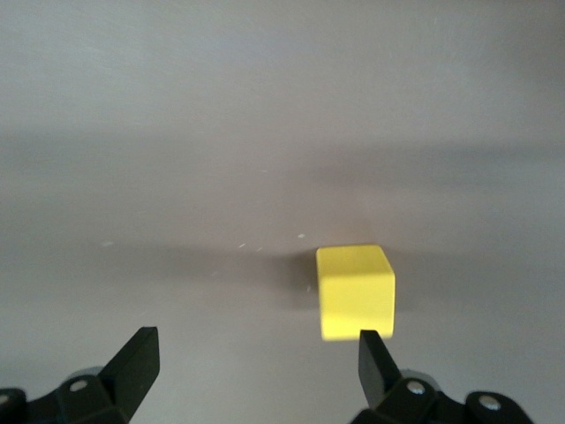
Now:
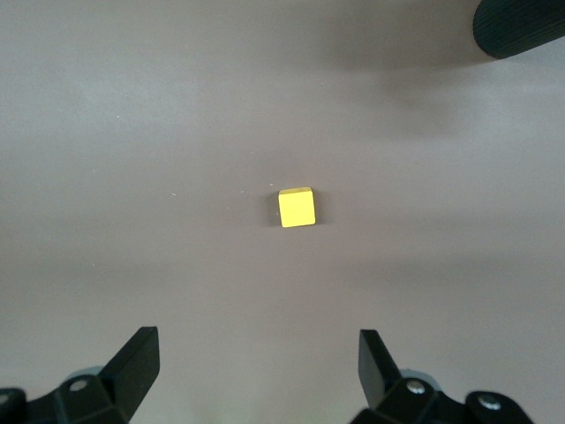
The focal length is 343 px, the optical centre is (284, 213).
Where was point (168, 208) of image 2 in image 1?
[98, 267]
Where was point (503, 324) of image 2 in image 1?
out of view
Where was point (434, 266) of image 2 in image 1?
out of view
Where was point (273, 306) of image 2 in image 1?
out of view
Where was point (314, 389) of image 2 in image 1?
out of view
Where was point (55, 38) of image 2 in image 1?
out of view
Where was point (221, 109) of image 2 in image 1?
[199, 74]
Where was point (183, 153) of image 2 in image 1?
[121, 164]
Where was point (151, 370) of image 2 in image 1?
on the gripper
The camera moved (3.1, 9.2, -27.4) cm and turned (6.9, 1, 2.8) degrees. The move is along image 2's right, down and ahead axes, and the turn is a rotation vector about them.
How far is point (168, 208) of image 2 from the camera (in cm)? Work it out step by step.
In image 1: (98, 267)
Lens distortion: small
Without the rotation = (98, 267) rotated by (-6.9, -1, -2.8) degrees = (89, 321)
Parallax in y = 321 - 208 = 113 px
Pixels from centre = 321 - 213 = 108 px
Depth = (focal length * move down - pixels from centre * move ahead) / parallax = (343 * 9.2 - 108 * (-27.4)) / 113 = (3155.6 - (-2959.2)) / 113 = 6114.8 / 113 = 54.1 cm
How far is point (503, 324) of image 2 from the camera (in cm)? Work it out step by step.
In image 1: out of view, so can't triangulate
Depth by eye: about 56.9 cm
